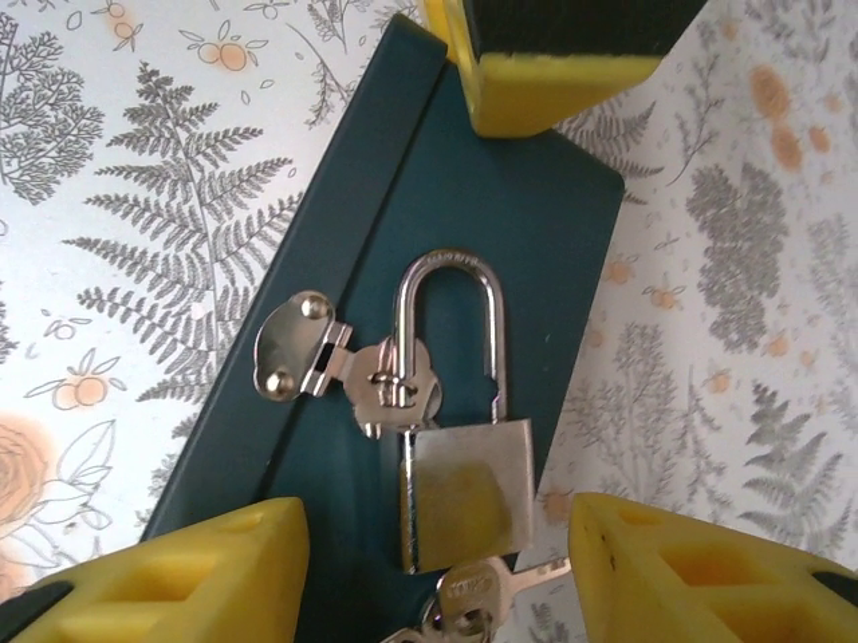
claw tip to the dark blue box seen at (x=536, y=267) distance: 6.7 cm
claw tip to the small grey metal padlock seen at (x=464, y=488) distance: 1.5 cm
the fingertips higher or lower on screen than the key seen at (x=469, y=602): higher
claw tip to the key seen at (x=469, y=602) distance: 3.1 cm
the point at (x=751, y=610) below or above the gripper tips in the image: below
